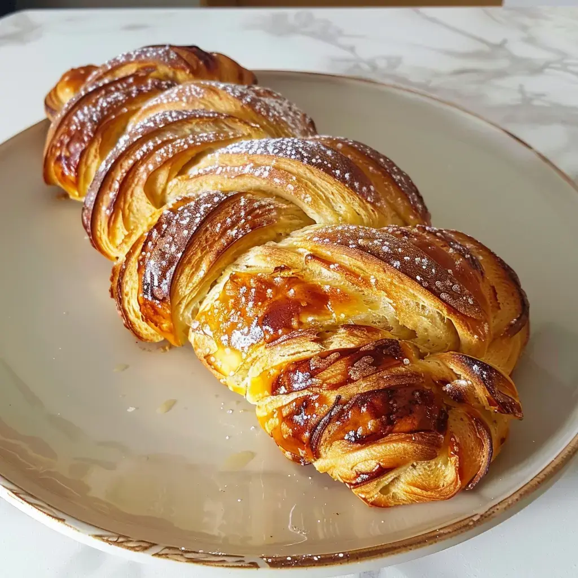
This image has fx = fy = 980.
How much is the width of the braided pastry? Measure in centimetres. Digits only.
9.7

